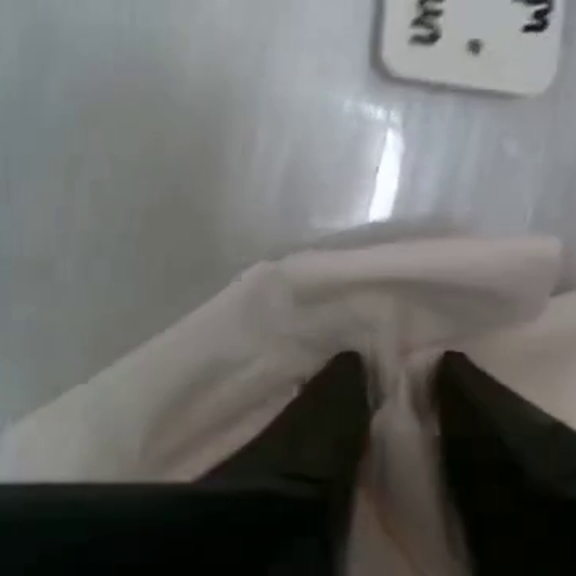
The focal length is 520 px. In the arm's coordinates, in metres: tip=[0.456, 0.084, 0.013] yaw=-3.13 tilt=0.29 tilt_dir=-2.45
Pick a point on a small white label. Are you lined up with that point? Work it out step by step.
Small white label: pixel (469, 40)
Where the gripper would land: (395, 378)
Offset right in the image: about 0.014 m
Offset up in the image: about 0.068 m
Image right, in the arm's axes = (cos(yaw), sin(yaw)) = (cos(-3.13), sin(-3.13)) = (-1.000, -0.012)
Image up, in the arm's axes = (-sin(yaw), cos(yaw)) = (0.012, -1.000)
Move = offset right * image right + offset up * image up = 0.014 * (-1.000, -0.012) + 0.068 * (0.012, -1.000) = (-0.013, -0.068) m
New position = tip + move = (0.456, 0.084) + (-0.013, -0.068) = (0.443, 0.016) m
Length of the move = sqrt((-0.013)^2 + (-0.068)^2) = 0.069 m
Lined up (within 0.02 m)? 0.069 >= 0.02, so no
